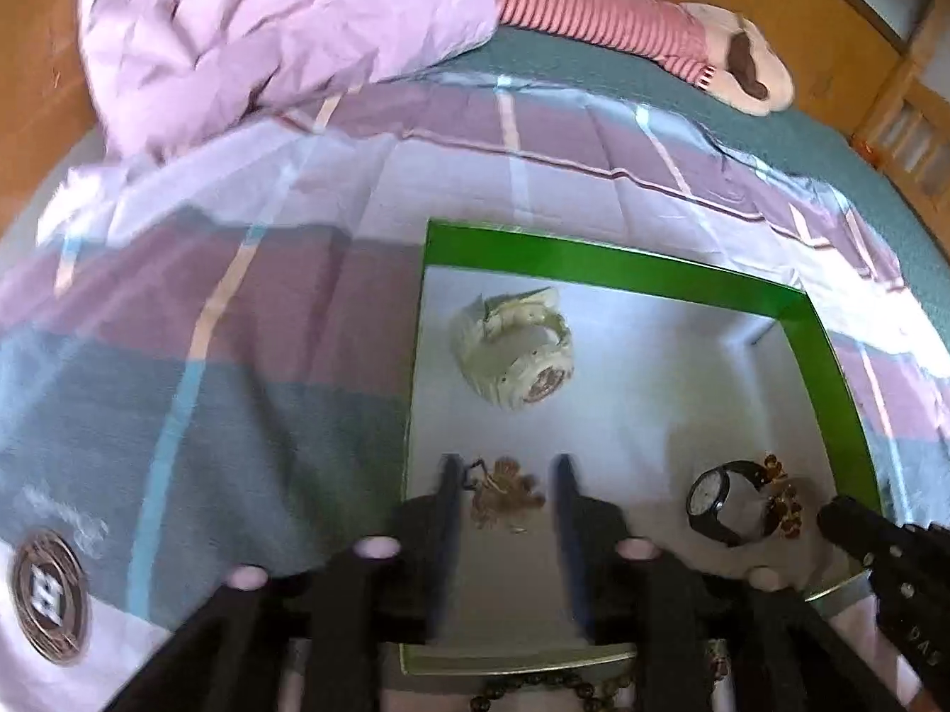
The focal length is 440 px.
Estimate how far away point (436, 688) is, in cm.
16.0
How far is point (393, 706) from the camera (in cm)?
15.1
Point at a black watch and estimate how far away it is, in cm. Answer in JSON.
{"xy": [707, 495], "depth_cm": 21.9}
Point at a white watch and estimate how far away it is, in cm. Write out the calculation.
Location: (510, 377)
Edges: (457, 361), (571, 342)
Apparent size = sqrt((571 - 457)^2 + (361 - 342)^2) = 116 px
Real size: about 6.4 cm
Distance from the camera = focal length * real size / apparent size = 440 * 6.4 / 116 = 24.3 cm
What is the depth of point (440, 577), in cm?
7.6
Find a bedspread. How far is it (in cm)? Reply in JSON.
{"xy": [183, 390], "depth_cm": 20.5}
